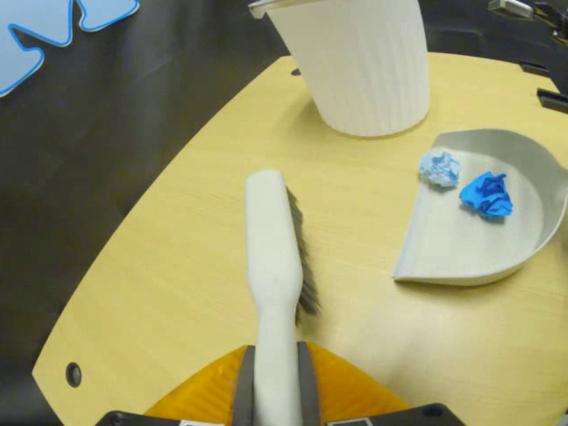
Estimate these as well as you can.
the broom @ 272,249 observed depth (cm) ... 18
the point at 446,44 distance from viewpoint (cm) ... 57
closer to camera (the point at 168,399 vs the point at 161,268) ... point at 168,399
